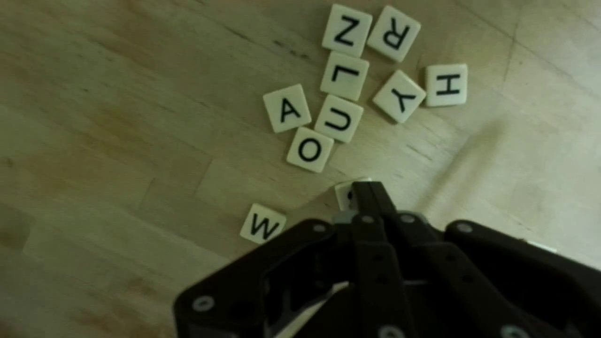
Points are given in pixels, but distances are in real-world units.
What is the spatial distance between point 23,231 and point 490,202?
9.41 inches

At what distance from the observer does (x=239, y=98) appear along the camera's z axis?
0.16 meters

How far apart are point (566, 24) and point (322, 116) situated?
122 millimetres

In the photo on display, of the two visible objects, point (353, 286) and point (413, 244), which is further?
point (413, 244)

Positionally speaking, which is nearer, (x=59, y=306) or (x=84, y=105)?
(x=84, y=105)

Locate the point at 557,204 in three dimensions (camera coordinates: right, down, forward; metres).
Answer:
(0.135, 0.018, 0.183)

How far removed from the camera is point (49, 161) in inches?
6.51

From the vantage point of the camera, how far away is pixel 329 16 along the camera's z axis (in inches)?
6.10

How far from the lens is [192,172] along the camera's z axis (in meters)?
0.17

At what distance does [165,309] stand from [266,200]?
83 mm

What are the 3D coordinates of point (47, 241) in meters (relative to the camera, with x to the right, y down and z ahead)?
(-0.130, 0.036, 0.175)

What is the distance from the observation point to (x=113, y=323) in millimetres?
188

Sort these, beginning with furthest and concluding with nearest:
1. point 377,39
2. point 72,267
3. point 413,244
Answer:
point 72,267 → point 377,39 → point 413,244

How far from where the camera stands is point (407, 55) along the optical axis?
16.1cm

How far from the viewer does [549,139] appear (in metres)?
0.17

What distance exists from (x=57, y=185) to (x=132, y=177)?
36 millimetres

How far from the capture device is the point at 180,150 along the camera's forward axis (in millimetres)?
167

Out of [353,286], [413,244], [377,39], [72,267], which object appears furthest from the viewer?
[72,267]

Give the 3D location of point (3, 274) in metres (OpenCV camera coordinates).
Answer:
(-0.155, 0.054, 0.178)

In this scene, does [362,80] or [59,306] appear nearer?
[362,80]

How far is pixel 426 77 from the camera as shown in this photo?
0.530 ft

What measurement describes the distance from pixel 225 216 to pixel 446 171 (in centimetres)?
11.5

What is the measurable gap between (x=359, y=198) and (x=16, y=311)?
0.626 feet
